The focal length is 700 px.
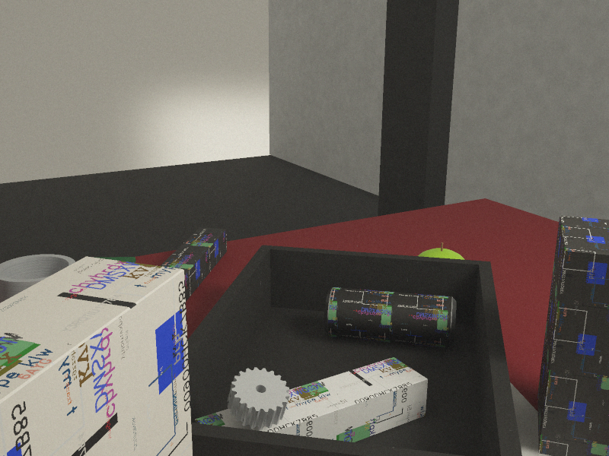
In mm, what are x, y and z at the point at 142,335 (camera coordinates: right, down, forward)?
(-79, 52, 342)

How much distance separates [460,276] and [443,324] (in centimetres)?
8.7

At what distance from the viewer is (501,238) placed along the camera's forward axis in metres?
1.097

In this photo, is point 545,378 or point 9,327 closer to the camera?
point 9,327

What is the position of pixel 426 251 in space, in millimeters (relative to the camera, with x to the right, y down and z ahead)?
(145, 28, 835)

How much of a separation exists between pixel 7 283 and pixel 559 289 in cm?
58.1

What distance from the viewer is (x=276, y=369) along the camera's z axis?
2.257ft

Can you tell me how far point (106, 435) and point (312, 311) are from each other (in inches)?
20.01

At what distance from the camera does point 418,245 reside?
3.483 feet

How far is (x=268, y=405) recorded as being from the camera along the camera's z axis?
52.0 centimetres

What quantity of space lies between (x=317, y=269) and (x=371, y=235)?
31.5 centimetres

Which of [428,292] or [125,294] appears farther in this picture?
[428,292]

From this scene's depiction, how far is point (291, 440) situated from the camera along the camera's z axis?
1.490 feet

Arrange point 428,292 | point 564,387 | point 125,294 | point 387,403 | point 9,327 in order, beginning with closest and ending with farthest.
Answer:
point 9,327
point 125,294
point 564,387
point 387,403
point 428,292

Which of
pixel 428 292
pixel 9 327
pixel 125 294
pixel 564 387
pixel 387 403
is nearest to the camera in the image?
pixel 9 327

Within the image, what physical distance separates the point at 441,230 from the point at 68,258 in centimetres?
57.9

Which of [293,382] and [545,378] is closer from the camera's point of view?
[545,378]

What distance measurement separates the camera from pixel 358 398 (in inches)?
22.39

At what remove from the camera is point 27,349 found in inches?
11.35

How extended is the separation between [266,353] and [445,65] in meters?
1.580

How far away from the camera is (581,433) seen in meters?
0.551

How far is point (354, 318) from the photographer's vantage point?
724mm

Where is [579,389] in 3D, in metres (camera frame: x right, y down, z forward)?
(0.212, 0.124, 0.541)
